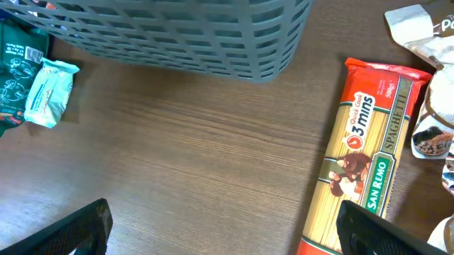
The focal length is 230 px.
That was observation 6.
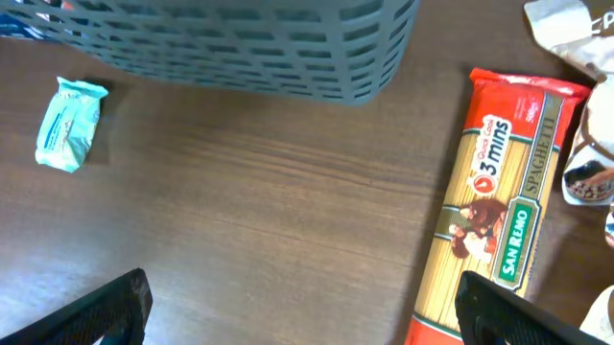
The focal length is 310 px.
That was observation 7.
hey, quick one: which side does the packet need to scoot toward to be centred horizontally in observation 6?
right
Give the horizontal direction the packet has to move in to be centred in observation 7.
right
